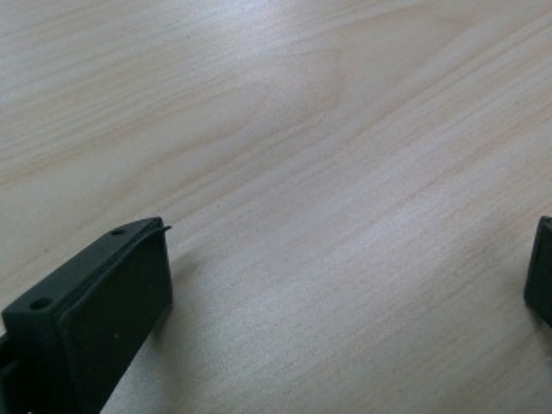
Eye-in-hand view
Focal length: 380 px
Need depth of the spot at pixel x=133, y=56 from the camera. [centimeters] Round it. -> Approx. 15 centimeters
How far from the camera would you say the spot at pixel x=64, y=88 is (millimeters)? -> Approx. 142 millimeters
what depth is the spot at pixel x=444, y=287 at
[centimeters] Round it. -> Approx. 10 centimeters
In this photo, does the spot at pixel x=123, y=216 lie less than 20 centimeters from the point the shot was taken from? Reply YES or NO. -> YES
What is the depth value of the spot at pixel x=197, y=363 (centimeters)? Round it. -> Approx. 10 centimeters
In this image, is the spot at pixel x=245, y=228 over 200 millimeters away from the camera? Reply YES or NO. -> NO
